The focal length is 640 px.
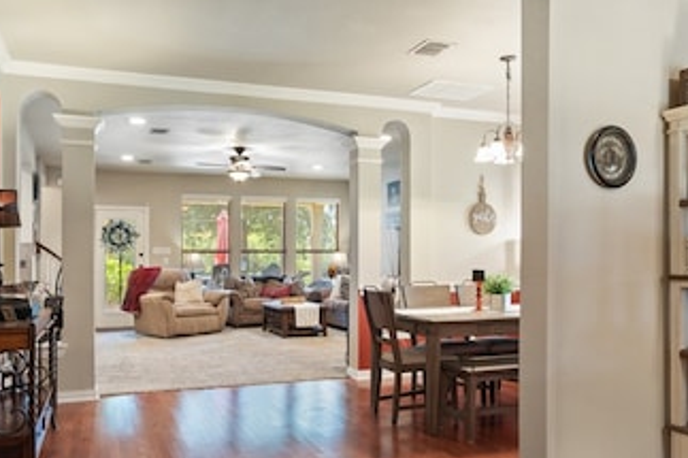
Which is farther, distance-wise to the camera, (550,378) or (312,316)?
(312,316)

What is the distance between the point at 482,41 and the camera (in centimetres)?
467

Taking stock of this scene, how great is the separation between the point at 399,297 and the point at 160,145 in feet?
15.3

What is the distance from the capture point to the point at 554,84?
2.96 m

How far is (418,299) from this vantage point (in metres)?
5.33

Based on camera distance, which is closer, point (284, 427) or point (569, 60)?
point (569, 60)

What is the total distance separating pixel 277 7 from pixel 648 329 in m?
2.82

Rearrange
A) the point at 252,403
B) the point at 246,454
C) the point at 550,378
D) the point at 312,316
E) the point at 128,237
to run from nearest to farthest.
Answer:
the point at 550,378 < the point at 246,454 < the point at 252,403 < the point at 312,316 < the point at 128,237

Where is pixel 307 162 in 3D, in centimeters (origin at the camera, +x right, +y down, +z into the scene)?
(-59, -106, 1043)

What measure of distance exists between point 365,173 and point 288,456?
3.26 metres

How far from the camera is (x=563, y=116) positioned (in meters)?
3.02

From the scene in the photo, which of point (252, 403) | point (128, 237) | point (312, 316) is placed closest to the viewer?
point (252, 403)

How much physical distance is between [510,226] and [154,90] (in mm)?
3919

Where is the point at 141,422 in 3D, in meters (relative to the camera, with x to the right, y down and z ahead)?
(-1.48, 1.42, 4.55)

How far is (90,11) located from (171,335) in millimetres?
5972

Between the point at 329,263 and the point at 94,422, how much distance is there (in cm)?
794

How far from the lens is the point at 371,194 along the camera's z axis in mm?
6375

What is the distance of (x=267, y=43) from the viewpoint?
4.65 m

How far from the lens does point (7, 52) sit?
15.8 feet

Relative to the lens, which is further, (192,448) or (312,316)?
(312,316)

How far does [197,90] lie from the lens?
5640 mm

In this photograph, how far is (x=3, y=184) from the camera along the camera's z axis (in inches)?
189

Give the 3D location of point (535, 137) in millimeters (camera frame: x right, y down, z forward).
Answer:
(882, -416, 2958)
